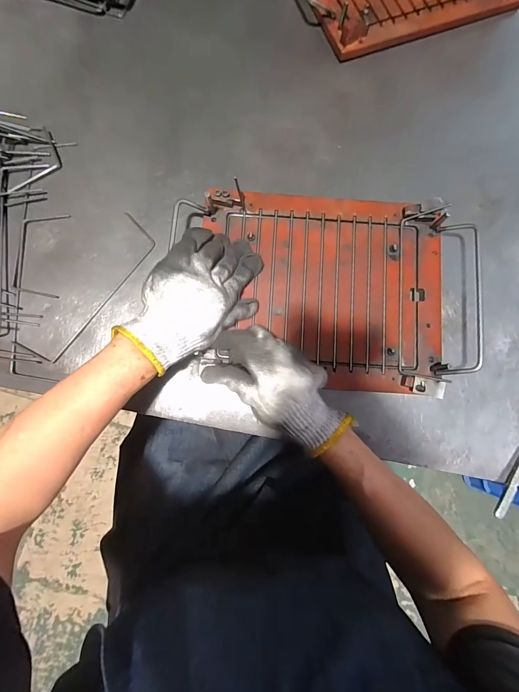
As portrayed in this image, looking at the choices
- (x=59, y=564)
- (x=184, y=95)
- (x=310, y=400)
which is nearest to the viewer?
(x=310, y=400)

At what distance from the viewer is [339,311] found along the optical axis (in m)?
0.41

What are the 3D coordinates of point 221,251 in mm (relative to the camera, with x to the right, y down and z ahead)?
(-45, -112, 391)

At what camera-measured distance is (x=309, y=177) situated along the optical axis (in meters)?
0.43

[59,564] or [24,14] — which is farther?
[59,564]

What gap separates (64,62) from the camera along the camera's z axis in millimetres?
453

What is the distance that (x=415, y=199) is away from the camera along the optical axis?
0.42 metres

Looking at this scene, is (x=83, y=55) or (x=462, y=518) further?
(x=462, y=518)

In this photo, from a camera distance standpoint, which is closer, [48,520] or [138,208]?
[138,208]

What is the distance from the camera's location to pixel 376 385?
1.291 ft

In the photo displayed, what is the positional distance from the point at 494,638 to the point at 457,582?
0.04 m

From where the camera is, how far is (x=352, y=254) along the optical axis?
41.3 centimetres

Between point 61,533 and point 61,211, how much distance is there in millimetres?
1027

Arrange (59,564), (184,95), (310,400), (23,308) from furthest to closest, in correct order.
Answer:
(59,564)
(184,95)
(23,308)
(310,400)

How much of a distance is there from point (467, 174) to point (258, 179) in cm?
29.3

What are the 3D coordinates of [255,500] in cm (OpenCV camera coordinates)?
(-0.5, 20.4, 43.0)

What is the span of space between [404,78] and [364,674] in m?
0.68

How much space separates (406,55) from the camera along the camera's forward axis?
48.0 cm

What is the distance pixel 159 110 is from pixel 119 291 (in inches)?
10.04

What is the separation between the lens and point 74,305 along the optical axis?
1.335 feet

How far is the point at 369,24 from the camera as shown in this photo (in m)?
0.47

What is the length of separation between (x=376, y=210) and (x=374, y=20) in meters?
0.30

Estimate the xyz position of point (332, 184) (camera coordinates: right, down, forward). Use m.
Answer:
(0.095, -0.211, 0.429)
